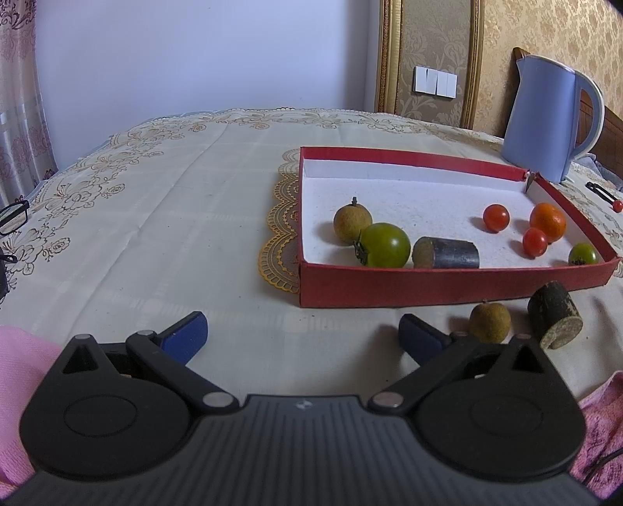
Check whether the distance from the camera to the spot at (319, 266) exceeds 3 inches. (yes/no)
yes

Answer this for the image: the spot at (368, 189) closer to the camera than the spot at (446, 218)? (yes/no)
no

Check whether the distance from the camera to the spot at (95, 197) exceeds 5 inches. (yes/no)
yes

